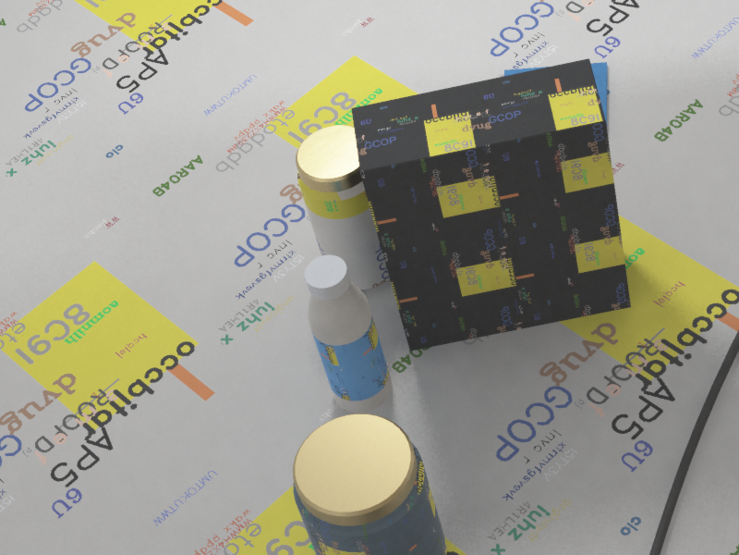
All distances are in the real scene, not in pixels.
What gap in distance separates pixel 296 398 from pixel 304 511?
0.660 ft

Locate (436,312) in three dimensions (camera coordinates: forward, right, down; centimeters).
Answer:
(139.7, 4.9, 2.6)

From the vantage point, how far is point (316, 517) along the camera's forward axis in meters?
1.221

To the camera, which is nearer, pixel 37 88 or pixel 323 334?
pixel 323 334

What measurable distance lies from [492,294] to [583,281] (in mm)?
67

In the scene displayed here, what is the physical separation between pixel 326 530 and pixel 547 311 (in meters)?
0.285

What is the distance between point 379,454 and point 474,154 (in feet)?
0.704

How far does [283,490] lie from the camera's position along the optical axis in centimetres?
136.8

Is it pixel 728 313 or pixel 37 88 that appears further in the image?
pixel 37 88

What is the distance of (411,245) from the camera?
134.0 cm

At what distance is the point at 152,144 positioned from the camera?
5.344ft

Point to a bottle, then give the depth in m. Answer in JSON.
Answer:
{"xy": [345, 337], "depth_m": 1.333}

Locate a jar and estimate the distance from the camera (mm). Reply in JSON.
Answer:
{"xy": [340, 203], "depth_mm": 1396}

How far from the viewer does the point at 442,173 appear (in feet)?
4.231

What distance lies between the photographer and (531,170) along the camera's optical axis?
129.6 centimetres

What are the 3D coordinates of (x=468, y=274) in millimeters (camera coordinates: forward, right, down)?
(1369, 72, -2)

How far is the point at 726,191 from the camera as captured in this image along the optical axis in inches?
57.93

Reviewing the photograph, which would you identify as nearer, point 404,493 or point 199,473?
point 404,493

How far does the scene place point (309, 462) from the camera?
48.45 inches
